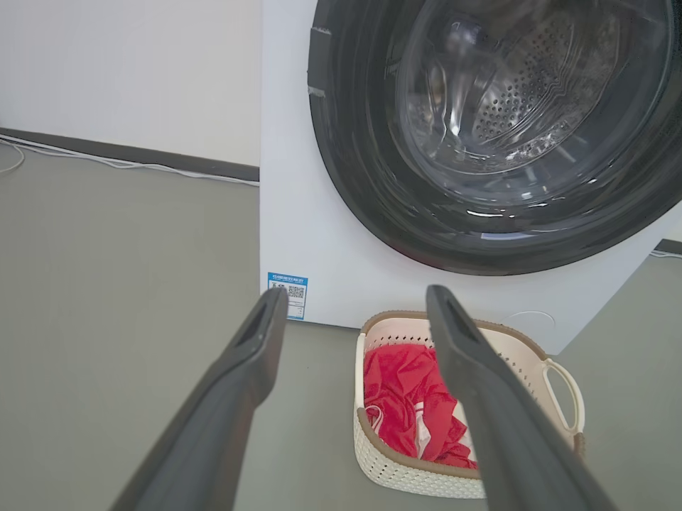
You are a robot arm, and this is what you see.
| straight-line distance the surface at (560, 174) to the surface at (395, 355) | 353 mm. |
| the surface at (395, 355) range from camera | 543 mm. |
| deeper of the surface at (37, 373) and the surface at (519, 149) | The surface at (37, 373). |
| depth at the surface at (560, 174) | 446 mm. |
